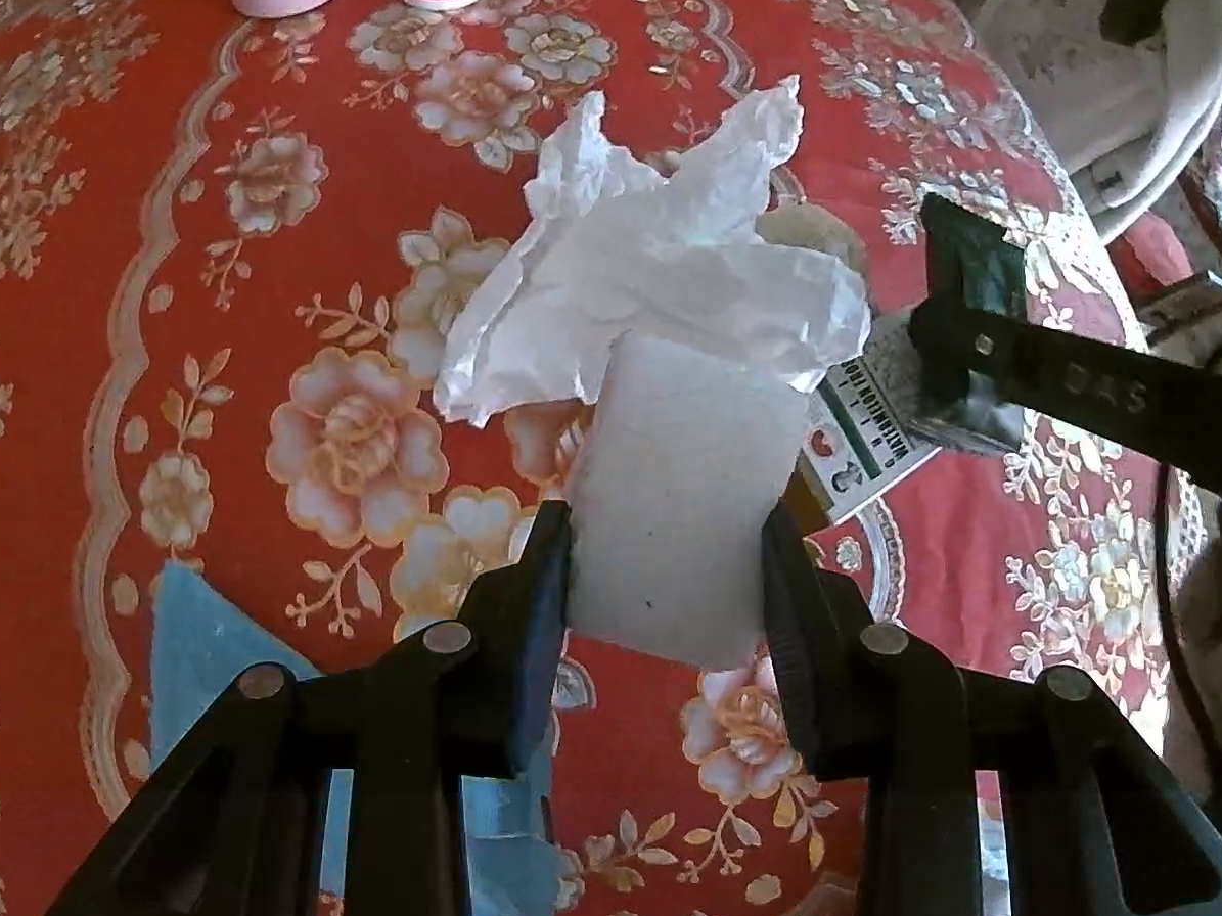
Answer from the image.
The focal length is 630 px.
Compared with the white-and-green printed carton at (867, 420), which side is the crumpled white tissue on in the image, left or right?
Left
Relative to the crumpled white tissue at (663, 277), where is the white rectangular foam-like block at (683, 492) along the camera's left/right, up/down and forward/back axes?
0.1 inches right / 1.9 inches down / 2.5 inches back
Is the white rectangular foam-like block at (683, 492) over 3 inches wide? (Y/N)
N
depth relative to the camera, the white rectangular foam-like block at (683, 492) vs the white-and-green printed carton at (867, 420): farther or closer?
Closer
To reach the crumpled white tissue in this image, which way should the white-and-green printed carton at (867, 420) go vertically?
Up
